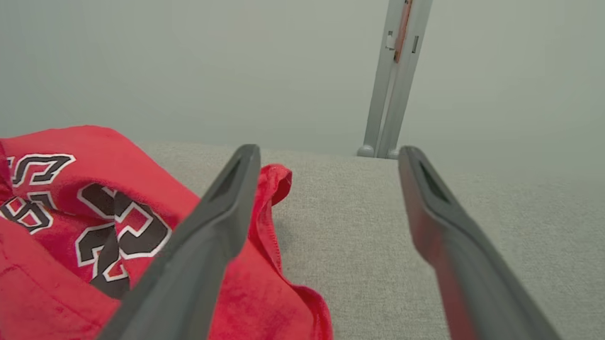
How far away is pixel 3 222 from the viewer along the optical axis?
0.693ft

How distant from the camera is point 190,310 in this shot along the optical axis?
0.067 metres

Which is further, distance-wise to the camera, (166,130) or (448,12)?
(166,130)

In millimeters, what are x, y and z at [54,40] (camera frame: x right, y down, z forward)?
(-507, -265, 696)

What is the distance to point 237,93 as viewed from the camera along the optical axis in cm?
75.0

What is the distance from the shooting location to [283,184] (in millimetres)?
294

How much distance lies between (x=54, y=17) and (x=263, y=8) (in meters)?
0.420

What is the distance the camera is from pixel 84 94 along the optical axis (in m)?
0.757

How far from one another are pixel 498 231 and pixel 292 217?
0.702 feet

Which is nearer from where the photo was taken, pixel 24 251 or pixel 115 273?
pixel 24 251

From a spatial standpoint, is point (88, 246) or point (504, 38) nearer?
point (88, 246)

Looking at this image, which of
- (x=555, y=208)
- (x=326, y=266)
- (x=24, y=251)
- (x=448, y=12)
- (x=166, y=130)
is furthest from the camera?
(x=166, y=130)

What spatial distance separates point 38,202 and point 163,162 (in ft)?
0.638

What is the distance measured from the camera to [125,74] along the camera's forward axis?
0.732 m

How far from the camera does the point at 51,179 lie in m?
0.232

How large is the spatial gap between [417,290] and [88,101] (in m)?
0.780

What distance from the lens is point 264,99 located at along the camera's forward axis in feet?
2.482

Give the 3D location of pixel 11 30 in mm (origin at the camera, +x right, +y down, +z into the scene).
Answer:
(-592, -284, 684)

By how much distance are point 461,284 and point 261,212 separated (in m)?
0.213

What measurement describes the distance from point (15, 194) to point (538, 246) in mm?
455

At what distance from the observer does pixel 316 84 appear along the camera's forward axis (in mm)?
737

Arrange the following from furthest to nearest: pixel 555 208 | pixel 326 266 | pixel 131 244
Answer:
pixel 555 208 → pixel 326 266 → pixel 131 244

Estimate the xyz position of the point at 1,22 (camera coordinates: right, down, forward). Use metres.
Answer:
(-0.609, -0.297, 0.676)
